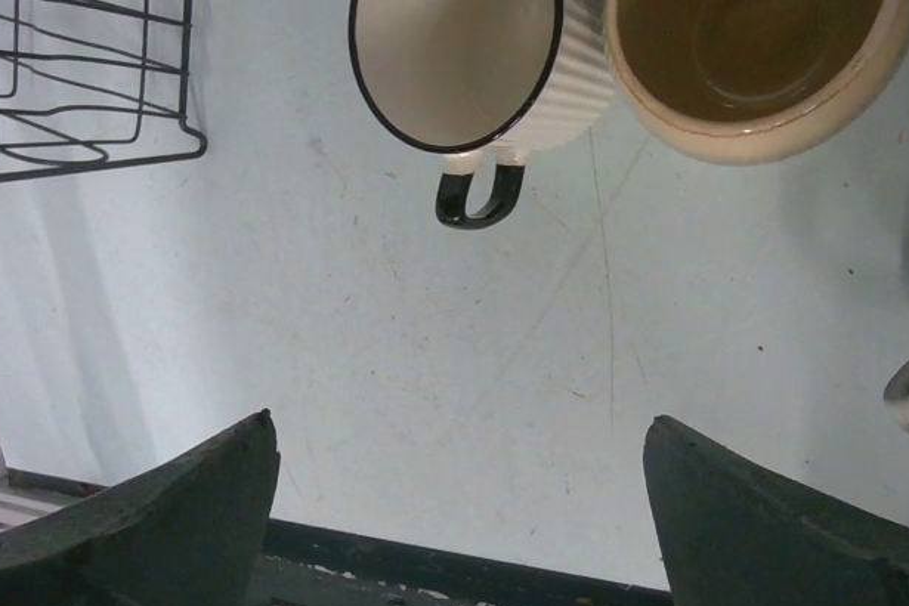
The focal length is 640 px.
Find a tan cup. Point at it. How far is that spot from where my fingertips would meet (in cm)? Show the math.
Where the fingertips would meet: pixel (459, 427), depth ≈ 14.9 cm
Tan cup: pixel (750, 74), depth ≈ 26.6 cm
Ahead = object depth − fingertip depth = 26.6 − 14.9 = 11.7 cm
Right of the fingertips ≈ 12.1 cm
Down from the fingertips ≈ -13.5 cm
Total distance = √(ahead² + right² + down²) = √(11.7² + 12.1² + (-13.5)²) = 21.6 cm
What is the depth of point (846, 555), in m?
0.07
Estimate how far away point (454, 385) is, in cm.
38.8
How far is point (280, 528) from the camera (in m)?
0.50
